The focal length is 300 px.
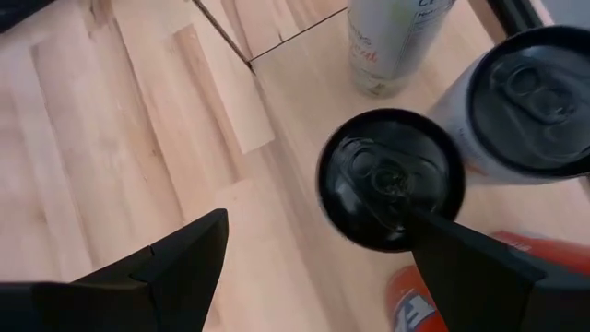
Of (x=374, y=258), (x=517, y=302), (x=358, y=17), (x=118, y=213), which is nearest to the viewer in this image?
(x=517, y=302)

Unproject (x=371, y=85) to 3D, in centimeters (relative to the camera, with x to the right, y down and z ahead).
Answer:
(6.1, -6.6, 23.7)

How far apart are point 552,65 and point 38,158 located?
520 mm

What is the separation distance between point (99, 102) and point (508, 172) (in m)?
0.436

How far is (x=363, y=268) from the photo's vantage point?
0.258 meters

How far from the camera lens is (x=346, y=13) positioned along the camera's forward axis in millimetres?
279

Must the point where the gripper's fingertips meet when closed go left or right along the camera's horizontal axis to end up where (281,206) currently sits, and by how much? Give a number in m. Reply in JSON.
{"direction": "left", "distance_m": 0.024}

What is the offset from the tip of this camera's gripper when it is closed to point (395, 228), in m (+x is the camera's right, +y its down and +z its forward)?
(0.027, 0.004, 0.002)

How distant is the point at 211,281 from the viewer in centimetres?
9.0

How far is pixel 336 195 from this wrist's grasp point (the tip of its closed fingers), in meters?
0.012

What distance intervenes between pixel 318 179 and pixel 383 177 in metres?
0.025

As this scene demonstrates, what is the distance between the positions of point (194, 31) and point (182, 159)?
15.6 centimetres

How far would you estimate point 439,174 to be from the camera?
0.362ft

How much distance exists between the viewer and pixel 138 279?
5.8 centimetres

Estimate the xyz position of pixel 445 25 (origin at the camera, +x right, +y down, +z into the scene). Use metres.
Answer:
(0.133, -0.125, 0.259)

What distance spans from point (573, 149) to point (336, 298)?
252 mm

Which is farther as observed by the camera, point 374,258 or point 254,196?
point 254,196

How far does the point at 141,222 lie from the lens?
1.165ft

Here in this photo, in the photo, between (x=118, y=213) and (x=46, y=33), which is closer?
(x=118, y=213)

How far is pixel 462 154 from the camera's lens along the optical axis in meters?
0.120

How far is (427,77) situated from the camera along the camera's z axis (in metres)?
0.259

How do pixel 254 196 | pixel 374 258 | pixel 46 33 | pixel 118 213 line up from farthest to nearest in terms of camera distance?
1. pixel 46 33
2. pixel 118 213
3. pixel 254 196
4. pixel 374 258

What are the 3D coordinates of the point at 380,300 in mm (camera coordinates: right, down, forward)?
(86, 132, 296)

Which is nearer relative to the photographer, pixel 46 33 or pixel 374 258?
pixel 374 258

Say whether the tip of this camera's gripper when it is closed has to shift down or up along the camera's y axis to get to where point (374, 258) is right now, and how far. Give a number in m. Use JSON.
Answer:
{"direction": "down", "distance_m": 0.059}

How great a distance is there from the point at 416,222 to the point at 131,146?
1.188ft

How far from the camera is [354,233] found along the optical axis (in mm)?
113
